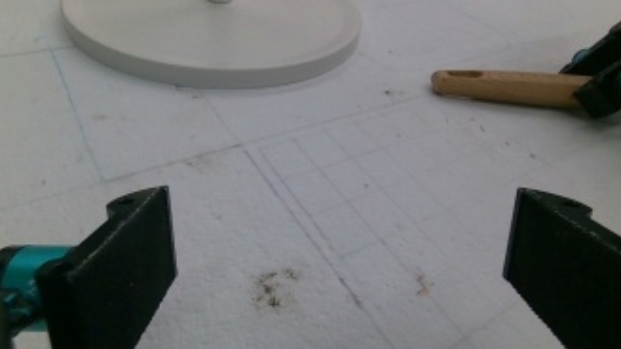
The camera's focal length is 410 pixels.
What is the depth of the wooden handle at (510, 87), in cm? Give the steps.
True span ~ 8.8 cm
Edge pixels: (433, 84), (573, 91)
Span in pixels = sqrt((573 - 433)**2 + (91 - 84)**2) = 140 px
Distance = focal length * true span / span in pixels = 410 * 8.8 / 140 = 25.8 cm
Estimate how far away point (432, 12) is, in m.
0.36
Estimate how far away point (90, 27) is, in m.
0.25
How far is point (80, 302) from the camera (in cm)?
6.4
